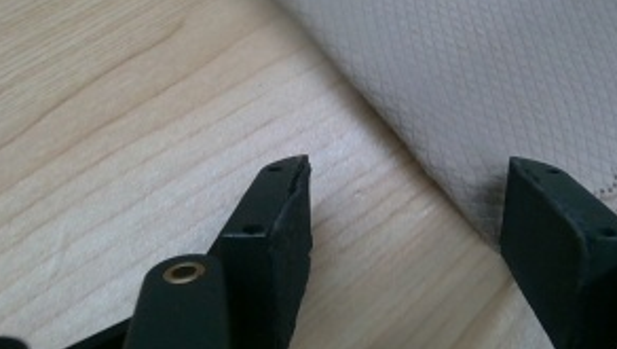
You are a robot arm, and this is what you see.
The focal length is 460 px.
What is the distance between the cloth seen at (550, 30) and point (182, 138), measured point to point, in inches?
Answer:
Roughly 4.2 inches.
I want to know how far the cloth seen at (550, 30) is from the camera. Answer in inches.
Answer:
Roughly 4.9 inches.
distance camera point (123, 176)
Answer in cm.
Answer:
Roughly 12.2 centimetres.
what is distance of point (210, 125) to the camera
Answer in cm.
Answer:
Roughly 12.6 centimetres.
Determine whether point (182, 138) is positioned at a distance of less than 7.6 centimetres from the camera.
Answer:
No.
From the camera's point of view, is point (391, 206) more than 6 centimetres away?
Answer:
Yes.
